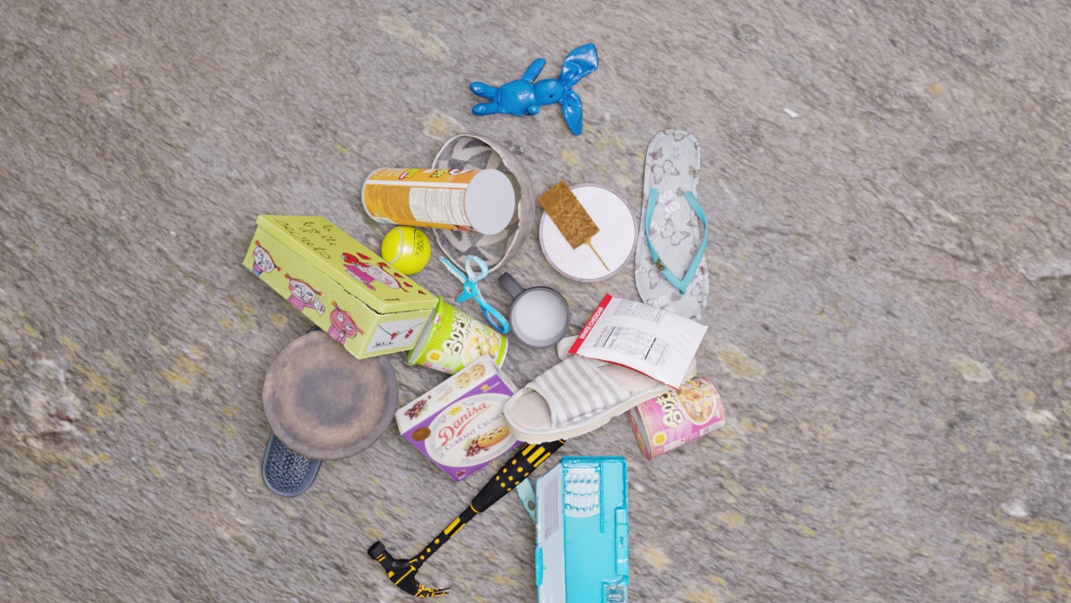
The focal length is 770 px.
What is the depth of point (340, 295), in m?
0.925
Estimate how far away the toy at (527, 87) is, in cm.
101.0
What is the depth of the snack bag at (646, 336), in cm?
97.9
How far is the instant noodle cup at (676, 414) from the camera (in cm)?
101.4
